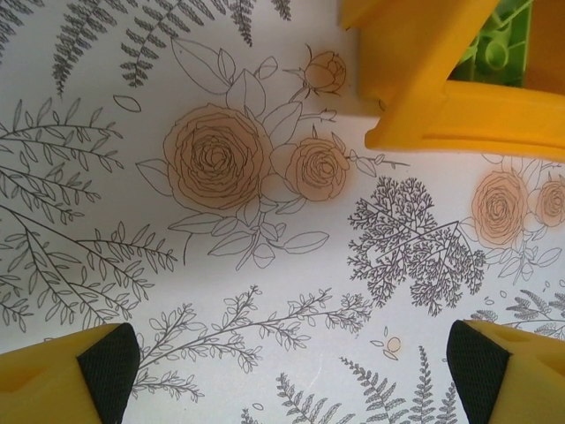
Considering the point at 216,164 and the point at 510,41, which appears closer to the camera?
the point at 216,164

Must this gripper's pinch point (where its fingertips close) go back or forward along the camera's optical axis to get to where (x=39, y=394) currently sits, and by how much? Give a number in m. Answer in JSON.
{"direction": "back", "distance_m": 0.034}

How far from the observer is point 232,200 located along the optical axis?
0.132 metres

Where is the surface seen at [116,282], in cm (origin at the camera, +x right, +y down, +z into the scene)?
(-5.9, 2.5, 12.0)

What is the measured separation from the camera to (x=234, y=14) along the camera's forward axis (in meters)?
0.128

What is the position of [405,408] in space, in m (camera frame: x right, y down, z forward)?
(0.059, 0.096, 0.166)

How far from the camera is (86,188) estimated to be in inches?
4.54

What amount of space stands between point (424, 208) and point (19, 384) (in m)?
0.157

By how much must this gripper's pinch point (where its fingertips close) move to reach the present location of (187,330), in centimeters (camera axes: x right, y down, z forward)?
(-3.9, 1.0, 3.6)

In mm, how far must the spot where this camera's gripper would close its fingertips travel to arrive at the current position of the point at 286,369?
59

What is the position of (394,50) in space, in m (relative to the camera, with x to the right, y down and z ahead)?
(0.038, -0.056, 0.119)

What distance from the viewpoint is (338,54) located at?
0.470ft

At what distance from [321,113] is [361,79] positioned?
0.90 inches

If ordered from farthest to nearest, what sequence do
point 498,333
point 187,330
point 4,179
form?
point 187,330 → point 4,179 → point 498,333

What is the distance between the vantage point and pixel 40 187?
0.364ft

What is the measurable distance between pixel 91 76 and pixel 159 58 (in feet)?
0.076

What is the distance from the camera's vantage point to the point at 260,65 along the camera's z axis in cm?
13.3

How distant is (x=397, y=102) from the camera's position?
10.8cm

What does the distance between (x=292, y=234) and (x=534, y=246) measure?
0.475ft

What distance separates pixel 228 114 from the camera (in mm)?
130

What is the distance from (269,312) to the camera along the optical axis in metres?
0.140

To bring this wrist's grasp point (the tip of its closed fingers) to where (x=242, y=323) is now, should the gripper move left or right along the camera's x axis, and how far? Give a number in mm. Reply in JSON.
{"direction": "left", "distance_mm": 19}

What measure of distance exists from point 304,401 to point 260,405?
0.064 ft

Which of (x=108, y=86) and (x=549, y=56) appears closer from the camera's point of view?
(x=108, y=86)

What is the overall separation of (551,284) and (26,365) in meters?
0.243

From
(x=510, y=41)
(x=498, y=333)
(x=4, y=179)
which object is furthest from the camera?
(x=510, y=41)

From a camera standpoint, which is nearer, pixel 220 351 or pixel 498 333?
pixel 498 333
